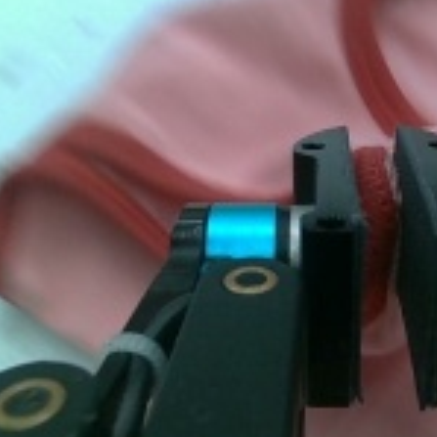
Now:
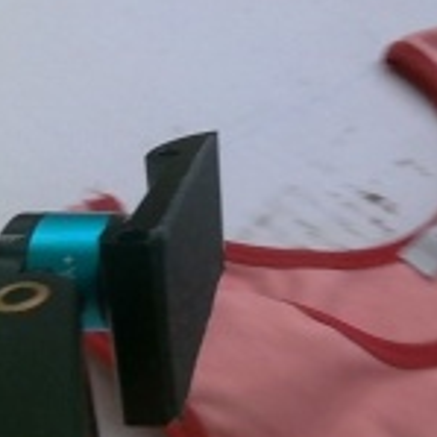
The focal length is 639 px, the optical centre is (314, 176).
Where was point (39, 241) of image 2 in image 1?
on the gripper
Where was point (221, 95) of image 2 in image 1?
out of view
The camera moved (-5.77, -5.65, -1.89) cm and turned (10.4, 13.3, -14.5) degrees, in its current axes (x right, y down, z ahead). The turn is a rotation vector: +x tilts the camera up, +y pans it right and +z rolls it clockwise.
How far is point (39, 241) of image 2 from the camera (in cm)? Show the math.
Match in image 1: it moves with the camera, so can't triangulate
Depth: about 8.1 cm
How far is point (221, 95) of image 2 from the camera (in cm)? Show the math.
Match in image 1: out of view, so can't triangulate
Depth: about 30.2 cm
